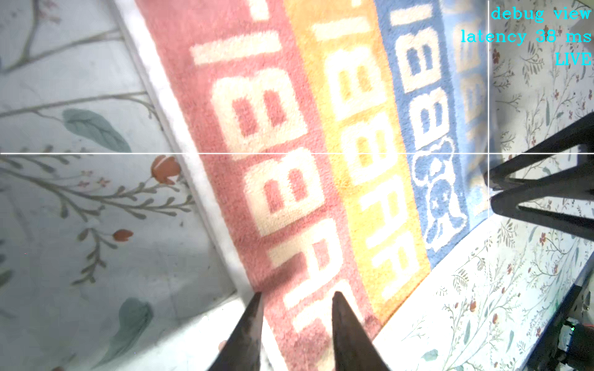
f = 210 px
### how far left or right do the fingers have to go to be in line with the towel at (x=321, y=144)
1.5 cm to the right

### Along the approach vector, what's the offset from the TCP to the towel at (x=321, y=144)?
5.0 cm

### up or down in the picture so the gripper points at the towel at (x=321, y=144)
Up

